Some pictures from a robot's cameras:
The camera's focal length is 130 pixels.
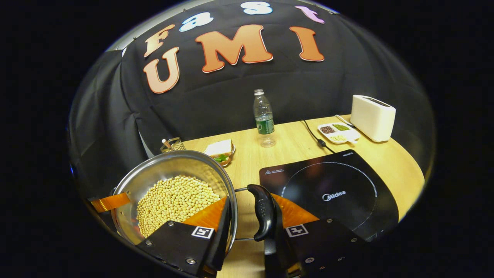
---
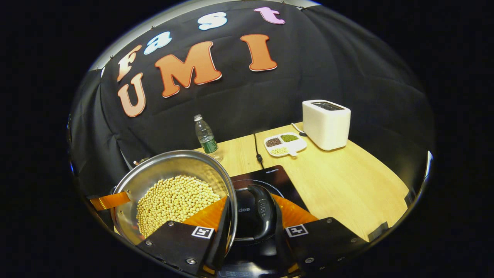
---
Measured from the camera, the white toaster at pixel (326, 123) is 30.9 cm away.
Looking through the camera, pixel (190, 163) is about 21.3 cm away.
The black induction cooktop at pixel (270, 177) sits 29.1 cm from the camera.
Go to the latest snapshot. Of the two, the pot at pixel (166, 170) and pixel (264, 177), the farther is pixel (264, 177).
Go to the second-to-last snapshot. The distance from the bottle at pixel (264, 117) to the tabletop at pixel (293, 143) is 15.5 cm.
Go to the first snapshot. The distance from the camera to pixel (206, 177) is 20.4 cm.
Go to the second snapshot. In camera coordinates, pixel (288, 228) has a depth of 6.4 cm.
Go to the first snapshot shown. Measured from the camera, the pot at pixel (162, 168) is 21.8 cm away.
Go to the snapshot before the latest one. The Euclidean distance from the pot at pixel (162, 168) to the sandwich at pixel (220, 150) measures 22.0 cm.
